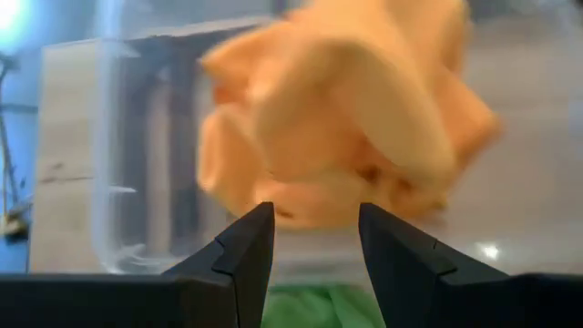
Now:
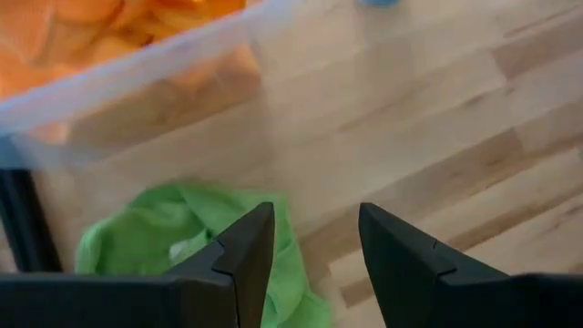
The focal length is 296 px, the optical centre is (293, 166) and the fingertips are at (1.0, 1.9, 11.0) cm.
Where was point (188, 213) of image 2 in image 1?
[331, 312]
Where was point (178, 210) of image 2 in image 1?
[323, 305]
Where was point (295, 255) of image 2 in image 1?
out of view
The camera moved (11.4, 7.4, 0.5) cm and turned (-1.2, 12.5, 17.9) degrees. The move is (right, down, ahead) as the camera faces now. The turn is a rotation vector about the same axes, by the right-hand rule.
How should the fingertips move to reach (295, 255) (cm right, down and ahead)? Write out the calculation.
In image 1: out of view, so can't triangulate
Depth by eye ≈ 25.0 cm
Right of the camera = (x - centre x) · depth / focal length = (295 - 293) · 25.0 / 296 = 0.2 cm
Down from the camera = (y - centre y) · depth / focal length = (255 - 166) · 25.0 / 296 = 7.5 cm
Offset = (right, down, depth) - fingertips = (0.2, 7.5, 25.0) - (1.0, 1.9, 11.0) = (-0.8, 5.6, 14.0) cm
Would the fingertips close on that exact spot? no
